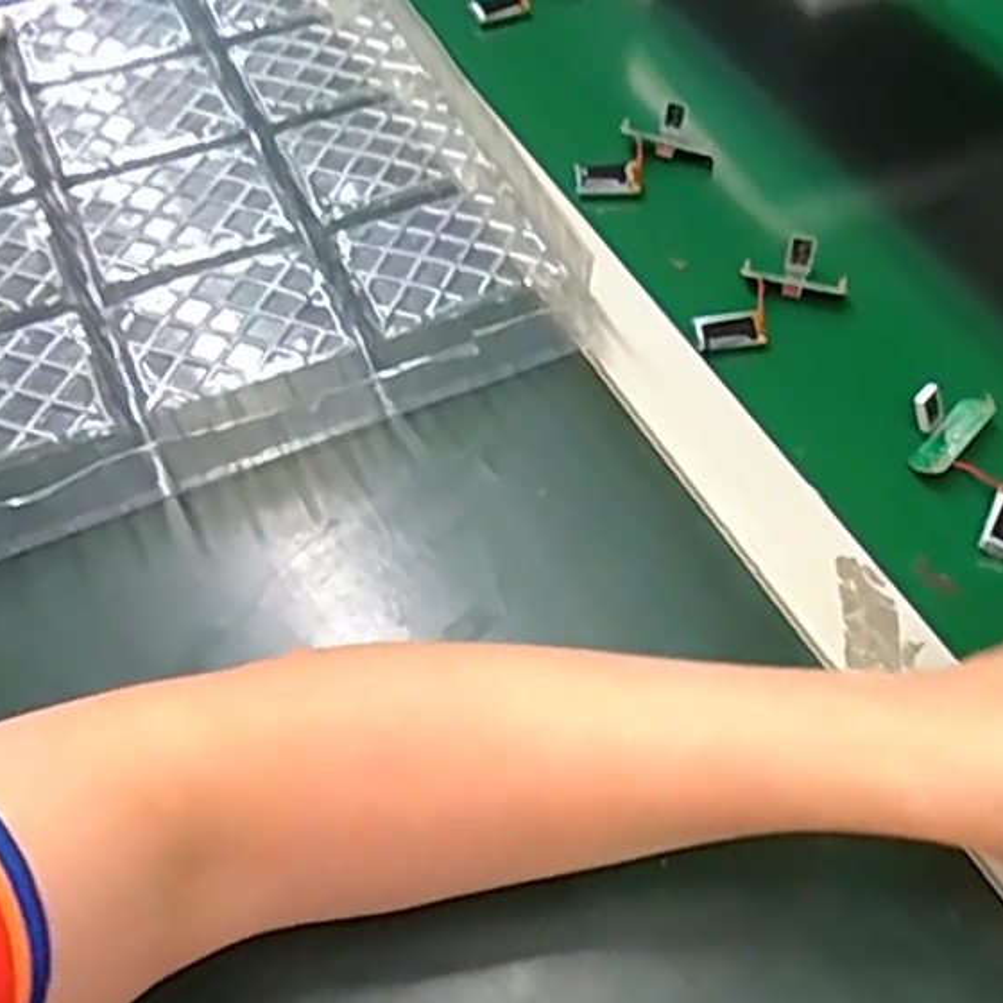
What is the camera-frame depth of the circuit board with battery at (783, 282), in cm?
48.3
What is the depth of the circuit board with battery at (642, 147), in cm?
53.8
